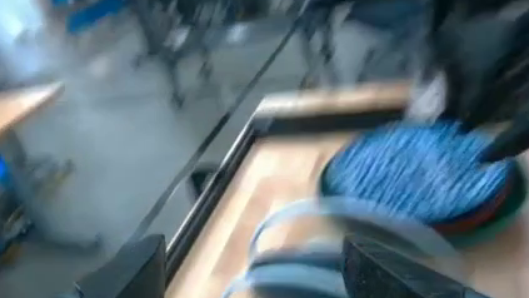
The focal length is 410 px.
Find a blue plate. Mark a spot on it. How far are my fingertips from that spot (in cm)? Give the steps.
Where the fingertips would meet: pixel (256, 251), depth ≈ 11.0 cm
Blue plate: pixel (408, 168), depth ≈ 52.8 cm
Forward = object depth - fingertip depth = 52.8 - 11.0 = 41.8 cm
Right of the fingertips ≈ 23.8 cm
Down from the fingertips ≈ -3.5 cm
Straight-line distance = sqrt(forward^2 + right^2 + down^2) = sqrt(41.8^2 + 23.8^2 + (-3.5)^2) = 48.2 cm
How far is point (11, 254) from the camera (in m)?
2.356
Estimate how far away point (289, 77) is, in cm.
317.3
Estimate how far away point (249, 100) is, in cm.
302.9
